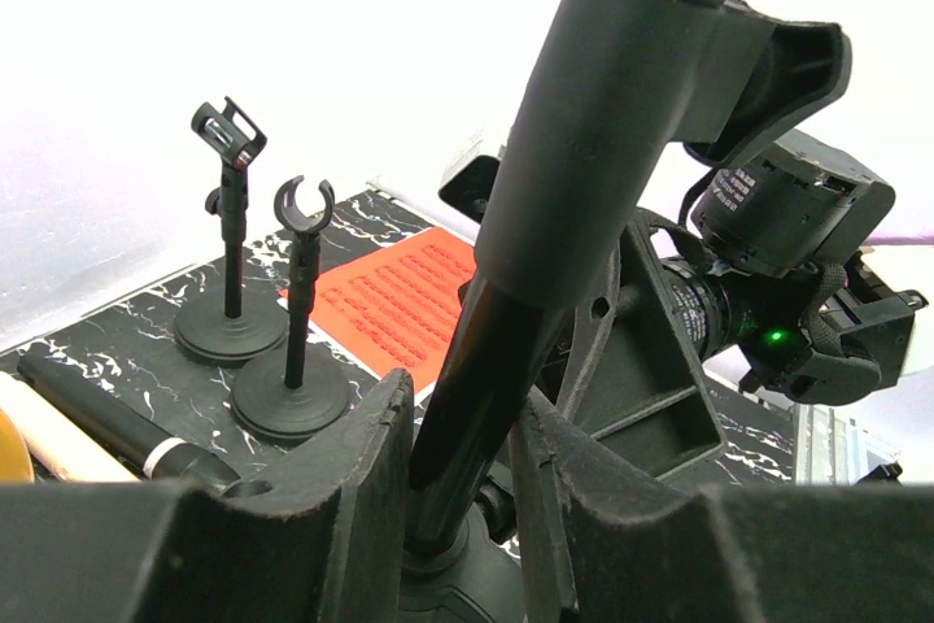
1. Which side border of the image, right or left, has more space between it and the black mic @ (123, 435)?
Right.
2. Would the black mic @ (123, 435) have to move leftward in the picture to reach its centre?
No.
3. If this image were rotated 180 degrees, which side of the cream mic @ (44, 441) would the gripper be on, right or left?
Left.
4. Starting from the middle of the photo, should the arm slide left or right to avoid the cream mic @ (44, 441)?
Right.
